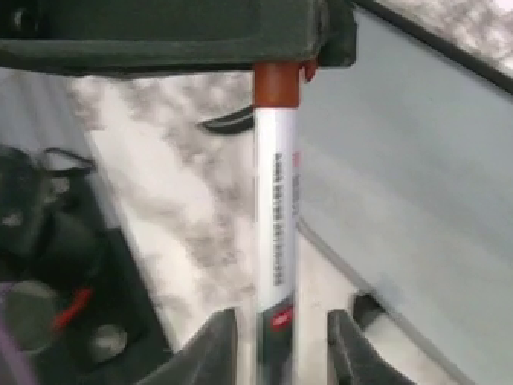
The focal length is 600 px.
distance, fingertips to the marker at (275, 78) ... 59 mm
